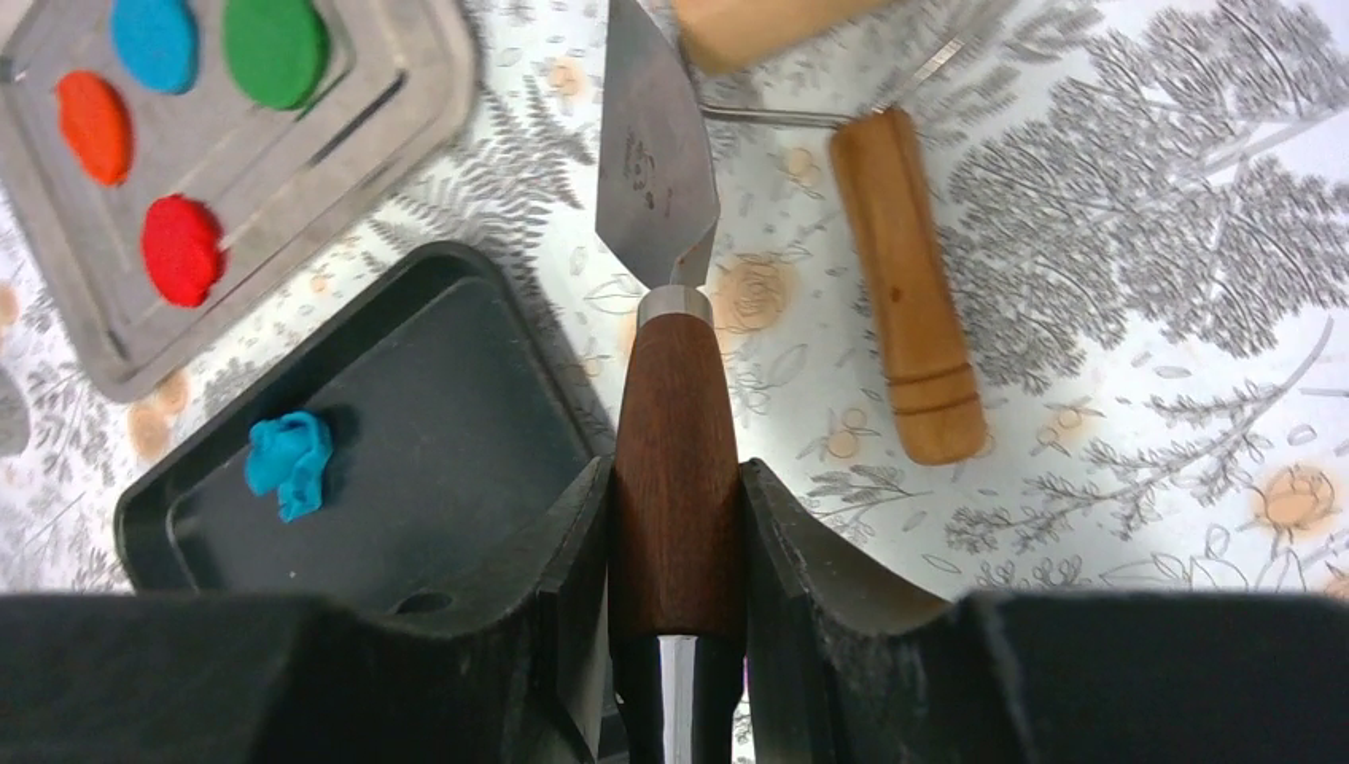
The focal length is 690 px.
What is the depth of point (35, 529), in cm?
50.1
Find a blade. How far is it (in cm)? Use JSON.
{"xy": [657, 207], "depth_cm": 20.1}
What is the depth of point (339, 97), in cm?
33.2
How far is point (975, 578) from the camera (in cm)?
25.1
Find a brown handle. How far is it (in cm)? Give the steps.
Pixel: (874, 147)
Opposite edges: (867, 118), (950, 461)
Size in pixels = √((950 − 867)² + (461 − 118)²) = 353 px
True size ≈ 11.4 cm
Depth = focal length × true size / size in pixels = 690 × 11.4 / 353 = 22.3 cm
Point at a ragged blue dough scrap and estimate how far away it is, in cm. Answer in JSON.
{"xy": [293, 438], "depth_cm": 35.3}
